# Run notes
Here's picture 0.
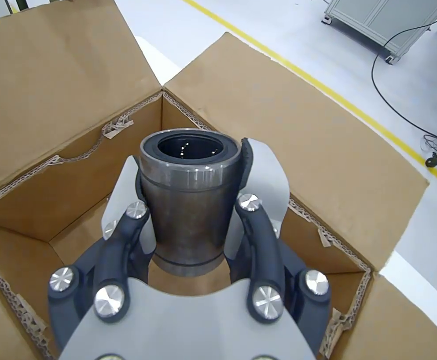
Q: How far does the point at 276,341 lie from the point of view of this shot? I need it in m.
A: 0.056m
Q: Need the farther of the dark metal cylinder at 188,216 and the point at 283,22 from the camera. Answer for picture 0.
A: The point at 283,22
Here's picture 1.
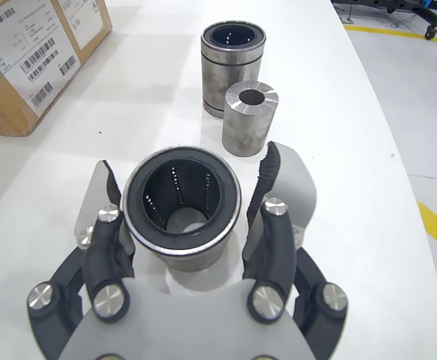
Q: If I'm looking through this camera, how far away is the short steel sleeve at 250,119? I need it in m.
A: 0.144m
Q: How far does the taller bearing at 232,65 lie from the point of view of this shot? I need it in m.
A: 0.152m
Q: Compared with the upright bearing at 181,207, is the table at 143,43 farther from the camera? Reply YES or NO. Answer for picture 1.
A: YES
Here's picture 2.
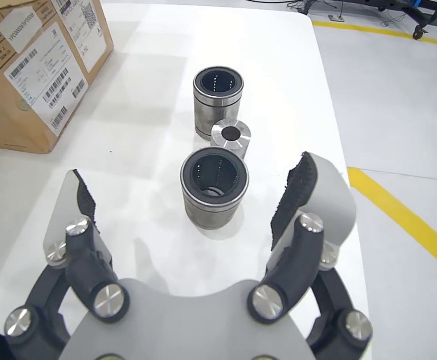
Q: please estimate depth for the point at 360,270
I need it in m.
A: 0.200m
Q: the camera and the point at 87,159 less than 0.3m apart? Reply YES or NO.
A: YES
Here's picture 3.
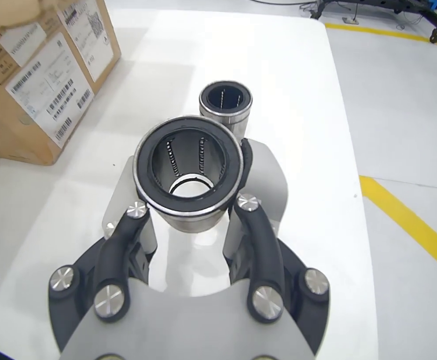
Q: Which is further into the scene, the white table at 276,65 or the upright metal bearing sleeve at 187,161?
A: The white table
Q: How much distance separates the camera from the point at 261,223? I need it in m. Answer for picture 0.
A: 0.082m
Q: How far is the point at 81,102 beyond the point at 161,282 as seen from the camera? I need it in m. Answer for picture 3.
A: 0.072m
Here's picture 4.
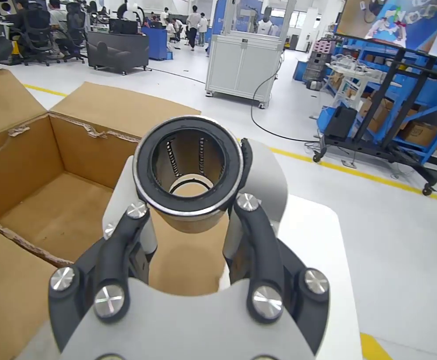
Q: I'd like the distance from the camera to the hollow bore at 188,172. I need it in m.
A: 0.135m
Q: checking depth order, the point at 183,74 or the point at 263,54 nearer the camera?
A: The point at 263,54
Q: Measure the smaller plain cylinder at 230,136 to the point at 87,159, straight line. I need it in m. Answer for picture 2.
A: 0.171m
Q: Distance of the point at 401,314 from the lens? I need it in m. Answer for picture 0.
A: 0.203m
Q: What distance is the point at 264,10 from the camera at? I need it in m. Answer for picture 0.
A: 2.155m
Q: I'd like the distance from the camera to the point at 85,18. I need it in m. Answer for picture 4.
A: 3.251m
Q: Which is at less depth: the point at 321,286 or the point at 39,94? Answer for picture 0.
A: The point at 321,286
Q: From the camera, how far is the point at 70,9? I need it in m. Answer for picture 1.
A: 0.206m
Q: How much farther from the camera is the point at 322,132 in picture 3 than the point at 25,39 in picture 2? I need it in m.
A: 0.099m
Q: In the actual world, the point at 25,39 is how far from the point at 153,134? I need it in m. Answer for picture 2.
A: 0.162m
